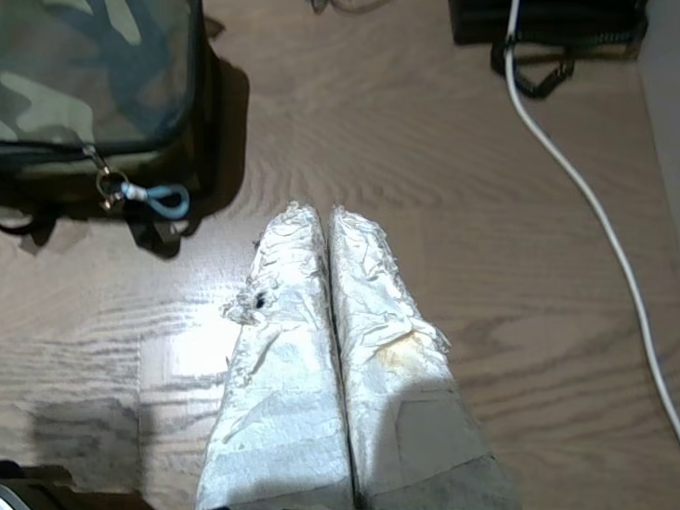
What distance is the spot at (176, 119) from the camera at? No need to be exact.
55 centimetres
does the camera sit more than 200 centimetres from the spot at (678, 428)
No
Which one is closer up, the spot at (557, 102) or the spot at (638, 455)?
The spot at (638, 455)
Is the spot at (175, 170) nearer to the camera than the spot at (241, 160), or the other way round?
The spot at (175, 170)
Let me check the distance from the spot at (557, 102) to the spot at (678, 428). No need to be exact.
37 centimetres
